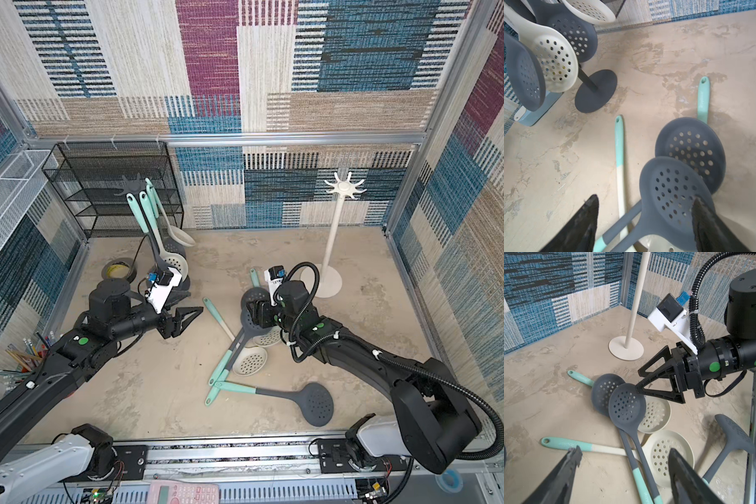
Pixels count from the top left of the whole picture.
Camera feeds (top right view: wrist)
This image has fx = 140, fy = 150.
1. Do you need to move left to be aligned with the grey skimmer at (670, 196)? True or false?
false
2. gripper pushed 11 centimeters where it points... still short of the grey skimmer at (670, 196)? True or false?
false
